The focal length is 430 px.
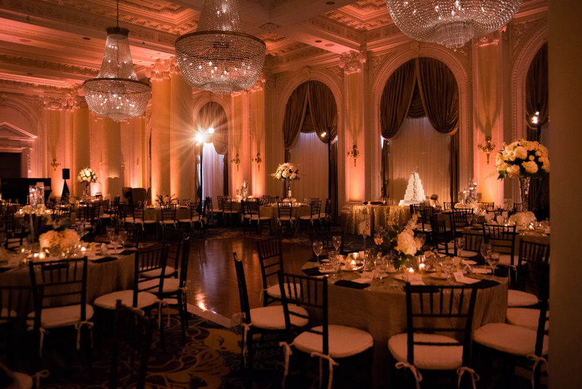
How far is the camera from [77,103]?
17.9m

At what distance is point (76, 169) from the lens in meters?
17.9

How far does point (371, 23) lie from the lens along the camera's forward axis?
1165cm

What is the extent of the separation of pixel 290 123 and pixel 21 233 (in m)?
9.26

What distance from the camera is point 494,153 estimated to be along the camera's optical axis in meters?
10.0

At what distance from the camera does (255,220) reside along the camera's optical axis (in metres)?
12.3

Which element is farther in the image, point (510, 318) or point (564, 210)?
point (510, 318)

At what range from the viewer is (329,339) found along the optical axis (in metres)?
3.06

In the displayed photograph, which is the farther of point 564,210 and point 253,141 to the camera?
point 253,141

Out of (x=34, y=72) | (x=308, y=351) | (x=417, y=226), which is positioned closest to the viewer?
(x=308, y=351)

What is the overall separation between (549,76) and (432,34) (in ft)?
11.3

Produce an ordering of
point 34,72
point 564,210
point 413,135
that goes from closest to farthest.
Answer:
point 564,210, point 413,135, point 34,72

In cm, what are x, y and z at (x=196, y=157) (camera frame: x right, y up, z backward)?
(-404, 159, -1851)

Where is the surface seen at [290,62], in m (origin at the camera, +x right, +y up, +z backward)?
(-0.01, 4.38, -14.29)

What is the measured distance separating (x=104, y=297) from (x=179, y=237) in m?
1.11

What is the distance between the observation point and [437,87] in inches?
443

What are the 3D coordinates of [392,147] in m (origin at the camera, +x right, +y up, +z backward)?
(2.97, 1.38, -12.76)

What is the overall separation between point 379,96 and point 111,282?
9829 millimetres

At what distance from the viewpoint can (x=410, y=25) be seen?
4.66m

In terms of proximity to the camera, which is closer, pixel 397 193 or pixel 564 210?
pixel 564 210

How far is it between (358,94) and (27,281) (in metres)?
10.2

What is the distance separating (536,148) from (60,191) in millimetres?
18401

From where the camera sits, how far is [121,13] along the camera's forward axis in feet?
35.5
